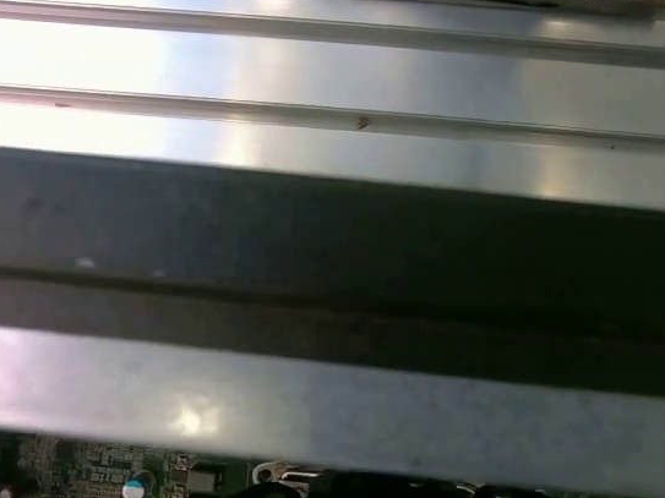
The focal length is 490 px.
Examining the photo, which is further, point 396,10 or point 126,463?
point 396,10

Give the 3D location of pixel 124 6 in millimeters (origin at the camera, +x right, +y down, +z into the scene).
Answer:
(-94, -109, 223)

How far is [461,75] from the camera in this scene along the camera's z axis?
0.217m

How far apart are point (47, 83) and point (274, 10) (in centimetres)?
10.6

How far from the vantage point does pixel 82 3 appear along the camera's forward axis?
223 millimetres

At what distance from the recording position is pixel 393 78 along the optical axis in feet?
0.716

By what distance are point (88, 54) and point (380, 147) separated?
5.38 inches

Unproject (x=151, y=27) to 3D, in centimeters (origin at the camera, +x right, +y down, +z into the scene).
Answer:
(-8.2, -10.1, 22.4)

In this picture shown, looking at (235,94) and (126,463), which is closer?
(126,463)

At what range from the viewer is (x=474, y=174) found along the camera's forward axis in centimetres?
21.3

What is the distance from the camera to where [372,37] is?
223 mm

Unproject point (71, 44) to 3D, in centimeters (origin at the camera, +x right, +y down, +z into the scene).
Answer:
(-11.6, -9.1, 22.1)

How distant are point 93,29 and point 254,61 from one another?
74 mm

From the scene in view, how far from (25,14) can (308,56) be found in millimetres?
130

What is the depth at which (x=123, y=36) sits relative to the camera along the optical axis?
8.74 inches

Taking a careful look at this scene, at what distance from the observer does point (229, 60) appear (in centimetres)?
22.0

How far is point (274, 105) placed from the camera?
0.716 ft

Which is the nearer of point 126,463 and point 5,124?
point 126,463

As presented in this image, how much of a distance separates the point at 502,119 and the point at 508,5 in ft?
0.177

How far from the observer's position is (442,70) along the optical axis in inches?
8.57
